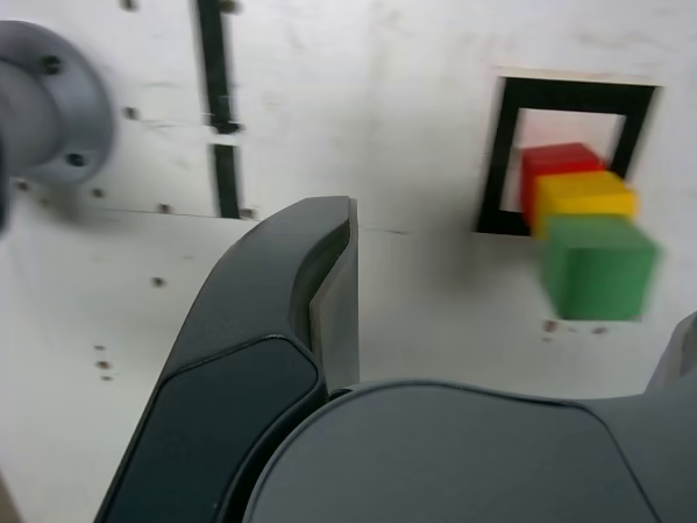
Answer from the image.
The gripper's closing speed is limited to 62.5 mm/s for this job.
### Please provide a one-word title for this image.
Blocks

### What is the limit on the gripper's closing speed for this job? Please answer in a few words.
62.5 mm/s

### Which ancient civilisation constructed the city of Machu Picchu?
Machu Picchu was constructed by the Inca civilisation in the fifteenth century.

### Please give distance of the surface at 528,72 from the green cube seen at 596,268. Give it in inches. Use a full sentence.
The distance separating the surface at 528,72 and the green cube seen at 596,268 is roughly 5.4 in.

### the depth at the surface at 13,28? Give it in inches. Use a full sentence.
From the lens, the surface at 13,28 is about 10.9 in away.

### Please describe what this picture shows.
A dark grey gripper is seen above a pale, marked surface on which red, yellow and green blocks appear beside a black square outline.

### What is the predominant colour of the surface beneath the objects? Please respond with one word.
White

### please estimate depth for the green cube seen at 596,268
Give it in inches. Use a full sentence.
The range from the camera to the green cube seen at 596,268 is 8.3 in.

